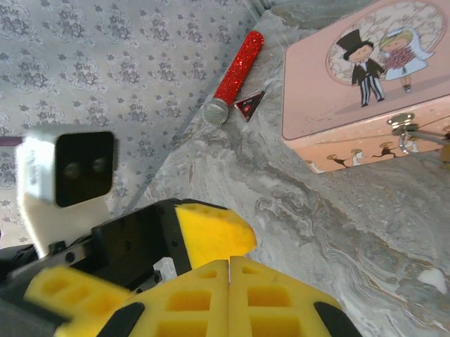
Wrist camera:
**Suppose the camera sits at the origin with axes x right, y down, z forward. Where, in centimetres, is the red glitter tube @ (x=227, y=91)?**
0.3, -15.4, 54.8

